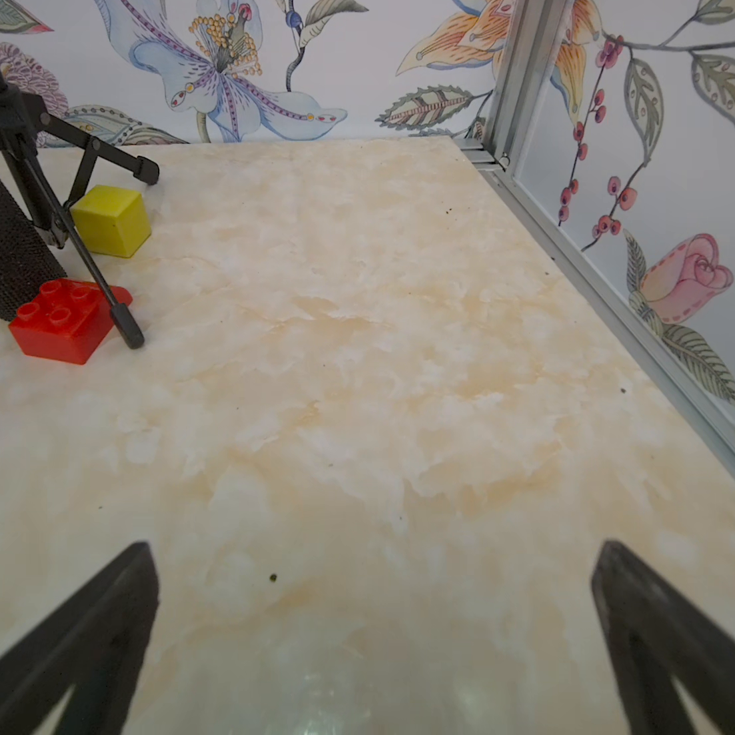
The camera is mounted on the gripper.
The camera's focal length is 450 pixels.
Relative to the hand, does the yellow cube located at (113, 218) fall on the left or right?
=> left
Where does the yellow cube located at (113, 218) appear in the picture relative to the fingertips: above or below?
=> above
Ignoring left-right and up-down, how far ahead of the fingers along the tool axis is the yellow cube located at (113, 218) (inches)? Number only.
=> 7.8
